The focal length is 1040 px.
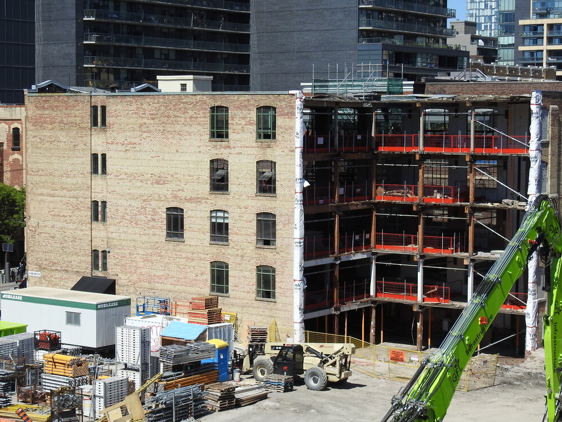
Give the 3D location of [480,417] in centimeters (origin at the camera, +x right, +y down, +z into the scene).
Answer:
(874, 905, 4548)

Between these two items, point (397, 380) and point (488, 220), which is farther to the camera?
point (488, 220)

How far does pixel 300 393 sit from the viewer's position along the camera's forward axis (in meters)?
49.4

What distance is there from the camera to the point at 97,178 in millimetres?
64425

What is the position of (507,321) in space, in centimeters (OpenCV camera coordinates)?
(1354, 658, 6201)

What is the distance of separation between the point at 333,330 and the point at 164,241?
11.3 metres

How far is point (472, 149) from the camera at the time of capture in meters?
57.3

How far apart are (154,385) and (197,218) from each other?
49.5ft

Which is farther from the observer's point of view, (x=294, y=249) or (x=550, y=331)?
(x=294, y=249)

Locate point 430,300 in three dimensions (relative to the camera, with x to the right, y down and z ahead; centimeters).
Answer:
(856, 515, 5966)

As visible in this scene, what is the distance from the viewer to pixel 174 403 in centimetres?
4428

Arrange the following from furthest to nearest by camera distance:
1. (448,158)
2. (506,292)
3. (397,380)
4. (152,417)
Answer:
(448,158) > (397,380) > (152,417) > (506,292)

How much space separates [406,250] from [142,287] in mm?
16024

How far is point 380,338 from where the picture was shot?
6203 cm

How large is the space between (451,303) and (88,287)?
72.2 feet

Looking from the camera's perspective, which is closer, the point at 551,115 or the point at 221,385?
the point at 221,385

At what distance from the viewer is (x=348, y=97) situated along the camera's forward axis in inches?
2376

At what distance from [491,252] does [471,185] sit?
3.92 meters

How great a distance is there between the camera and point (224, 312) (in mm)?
59354

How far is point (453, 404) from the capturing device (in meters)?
47.5

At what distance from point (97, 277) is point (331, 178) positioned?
1621 centimetres

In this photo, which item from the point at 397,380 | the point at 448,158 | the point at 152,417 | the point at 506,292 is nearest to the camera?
the point at 506,292

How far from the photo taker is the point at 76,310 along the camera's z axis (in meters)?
55.8
